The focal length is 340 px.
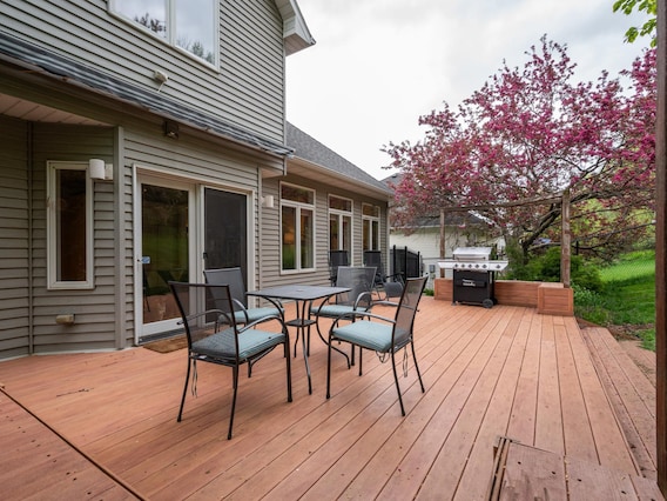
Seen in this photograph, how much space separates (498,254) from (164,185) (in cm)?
839

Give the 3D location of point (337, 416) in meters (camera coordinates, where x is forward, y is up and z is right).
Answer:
(2.28, -1.11, 0.02)

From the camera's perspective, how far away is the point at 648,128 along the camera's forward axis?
6.49 metres

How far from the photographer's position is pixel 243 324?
3272 millimetres

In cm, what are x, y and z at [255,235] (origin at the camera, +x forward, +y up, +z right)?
(553, 24, -128)

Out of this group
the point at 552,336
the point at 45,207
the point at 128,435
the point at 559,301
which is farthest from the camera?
the point at 559,301

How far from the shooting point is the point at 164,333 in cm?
420

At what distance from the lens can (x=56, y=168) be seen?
3.49m

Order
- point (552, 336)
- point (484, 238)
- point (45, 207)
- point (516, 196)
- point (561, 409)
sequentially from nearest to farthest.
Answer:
point (561, 409) → point (45, 207) → point (552, 336) → point (516, 196) → point (484, 238)

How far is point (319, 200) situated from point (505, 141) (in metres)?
4.45

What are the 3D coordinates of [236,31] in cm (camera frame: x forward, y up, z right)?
(529, 343, -153)

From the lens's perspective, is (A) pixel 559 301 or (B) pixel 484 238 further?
(B) pixel 484 238

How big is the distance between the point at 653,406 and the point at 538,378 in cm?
75

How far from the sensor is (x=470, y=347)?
13.1 feet

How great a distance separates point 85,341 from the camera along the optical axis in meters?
3.56

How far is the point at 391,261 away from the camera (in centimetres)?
1150

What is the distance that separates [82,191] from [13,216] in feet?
2.15

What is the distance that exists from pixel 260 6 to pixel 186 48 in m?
1.98

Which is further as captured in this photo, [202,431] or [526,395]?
[526,395]

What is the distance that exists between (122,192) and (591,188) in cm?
872

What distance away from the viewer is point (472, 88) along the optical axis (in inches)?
344

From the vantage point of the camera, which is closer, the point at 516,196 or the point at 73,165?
the point at 73,165

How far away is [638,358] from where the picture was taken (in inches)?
175
